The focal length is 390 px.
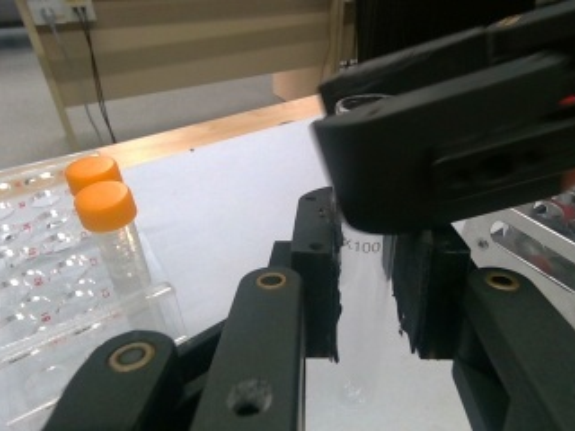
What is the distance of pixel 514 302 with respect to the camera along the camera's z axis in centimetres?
6.0

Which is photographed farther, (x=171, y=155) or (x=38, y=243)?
(x=171, y=155)

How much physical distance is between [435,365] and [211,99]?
2346 mm

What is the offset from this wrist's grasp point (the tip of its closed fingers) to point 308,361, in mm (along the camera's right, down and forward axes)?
(-7, 85, 121)

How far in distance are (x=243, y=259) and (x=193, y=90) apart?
237.9 centimetres

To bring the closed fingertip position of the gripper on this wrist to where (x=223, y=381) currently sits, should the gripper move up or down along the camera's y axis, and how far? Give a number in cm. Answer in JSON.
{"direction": "down", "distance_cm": 1.9}

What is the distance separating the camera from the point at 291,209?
13.92 inches

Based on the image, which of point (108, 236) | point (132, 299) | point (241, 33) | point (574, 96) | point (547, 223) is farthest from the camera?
point (241, 33)

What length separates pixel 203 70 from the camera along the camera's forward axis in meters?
1.566

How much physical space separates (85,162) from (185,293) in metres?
0.126

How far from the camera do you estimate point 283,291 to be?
70mm

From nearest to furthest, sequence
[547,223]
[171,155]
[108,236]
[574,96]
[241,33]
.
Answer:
1. [574,96]
2. [108,236]
3. [547,223]
4. [171,155]
5. [241,33]

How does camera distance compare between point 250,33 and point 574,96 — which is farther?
point 250,33

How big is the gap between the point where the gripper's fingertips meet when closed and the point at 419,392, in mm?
153

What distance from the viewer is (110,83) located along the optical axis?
1429mm

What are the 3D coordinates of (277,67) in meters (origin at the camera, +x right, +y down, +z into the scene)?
(-0.040, -0.642, 1.700)

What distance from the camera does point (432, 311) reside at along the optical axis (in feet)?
0.242

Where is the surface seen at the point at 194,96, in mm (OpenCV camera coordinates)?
(-551, -720, 2405)

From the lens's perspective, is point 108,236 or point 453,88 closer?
point 453,88

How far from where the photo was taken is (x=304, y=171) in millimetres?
405

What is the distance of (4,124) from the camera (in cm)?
212.7

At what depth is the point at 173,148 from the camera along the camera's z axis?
0.485m

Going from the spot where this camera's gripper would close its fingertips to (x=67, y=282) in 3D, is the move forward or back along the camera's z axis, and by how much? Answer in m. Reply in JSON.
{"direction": "forward", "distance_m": 0.084}

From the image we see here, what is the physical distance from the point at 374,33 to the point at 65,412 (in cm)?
155.1

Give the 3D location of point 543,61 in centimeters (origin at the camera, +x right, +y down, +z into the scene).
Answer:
(4.0, -2.4, 5.8)

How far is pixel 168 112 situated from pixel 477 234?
2185 mm
